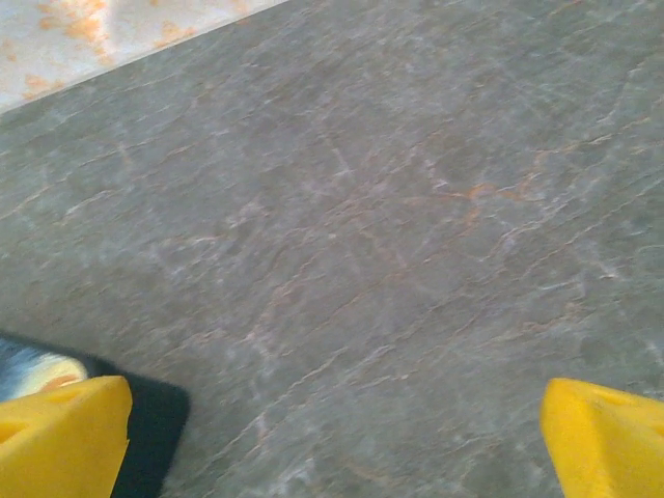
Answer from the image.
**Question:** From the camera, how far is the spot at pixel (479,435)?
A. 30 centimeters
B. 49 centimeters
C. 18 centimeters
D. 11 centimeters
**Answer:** C

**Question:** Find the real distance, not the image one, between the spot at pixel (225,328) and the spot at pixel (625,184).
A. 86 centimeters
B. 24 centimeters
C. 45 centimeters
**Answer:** B

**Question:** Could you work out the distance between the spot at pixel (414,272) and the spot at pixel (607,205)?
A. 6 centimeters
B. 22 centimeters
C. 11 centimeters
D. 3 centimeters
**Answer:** C

